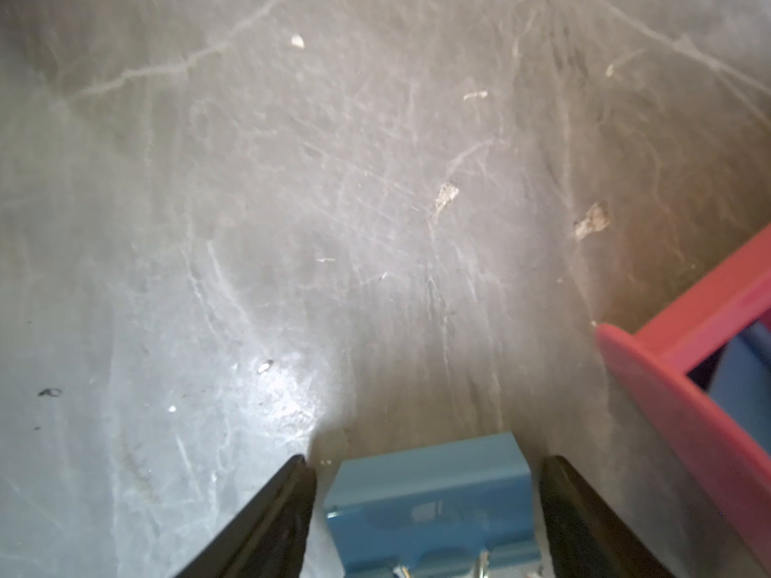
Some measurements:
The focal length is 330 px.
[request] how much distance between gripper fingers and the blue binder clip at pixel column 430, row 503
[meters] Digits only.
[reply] 0.013
